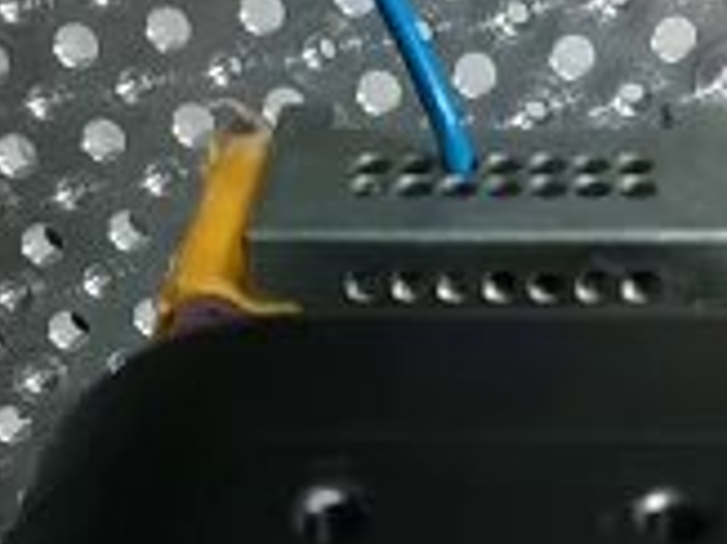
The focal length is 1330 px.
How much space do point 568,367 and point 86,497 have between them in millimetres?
30

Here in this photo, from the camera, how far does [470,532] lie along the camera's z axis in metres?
0.073

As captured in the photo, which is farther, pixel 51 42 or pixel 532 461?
pixel 51 42

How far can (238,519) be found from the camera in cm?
7.5

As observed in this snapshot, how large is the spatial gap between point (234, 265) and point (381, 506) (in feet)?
0.151

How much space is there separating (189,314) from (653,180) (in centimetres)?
4.2

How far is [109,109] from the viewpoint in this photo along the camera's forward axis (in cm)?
28.5

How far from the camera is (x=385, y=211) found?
0.113 metres

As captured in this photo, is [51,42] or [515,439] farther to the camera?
[51,42]

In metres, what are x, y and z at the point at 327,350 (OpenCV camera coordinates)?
(-0.002, 0.005, 0.086)

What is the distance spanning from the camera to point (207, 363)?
8.7cm

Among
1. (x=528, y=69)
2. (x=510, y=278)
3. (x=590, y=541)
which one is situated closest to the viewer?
(x=590, y=541)

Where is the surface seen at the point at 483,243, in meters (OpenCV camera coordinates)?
(0.010, -0.002, 0.109)

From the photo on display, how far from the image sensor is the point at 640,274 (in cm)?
10.9

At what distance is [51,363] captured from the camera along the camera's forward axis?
30.7cm

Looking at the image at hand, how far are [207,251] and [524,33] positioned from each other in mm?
159

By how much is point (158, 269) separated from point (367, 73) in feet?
0.212

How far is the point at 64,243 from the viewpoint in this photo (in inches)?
11.69

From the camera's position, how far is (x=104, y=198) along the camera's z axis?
292mm

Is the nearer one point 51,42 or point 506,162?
point 506,162

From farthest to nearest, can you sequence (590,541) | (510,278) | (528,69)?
(528,69) → (510,278) → (590,541)

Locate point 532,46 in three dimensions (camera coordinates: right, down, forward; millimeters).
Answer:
(34, -45, 265)

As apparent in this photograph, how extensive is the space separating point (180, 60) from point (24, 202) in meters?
0.049
